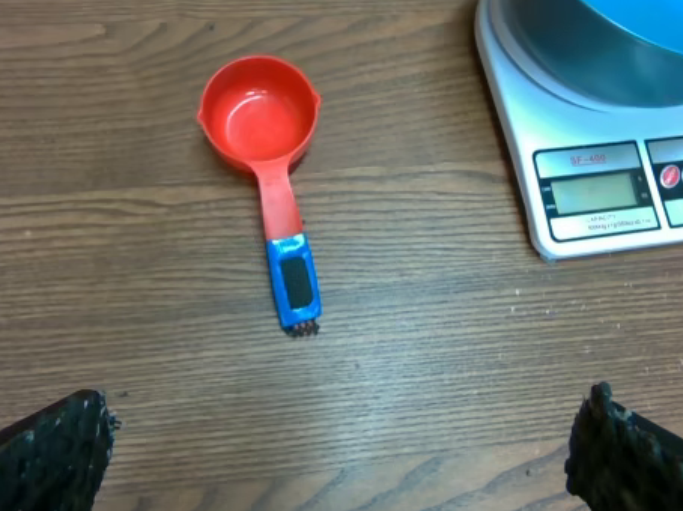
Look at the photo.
To be level with the blue bowl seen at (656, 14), the gripper must still advance 0.27 metres.
To be level with the white scale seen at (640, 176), the gripper must still advance 0.21 metres.
The side offset from the fingertips to the white scale works out to 0.17 metres right.
Measured against the claw, the blue bowl lies right.
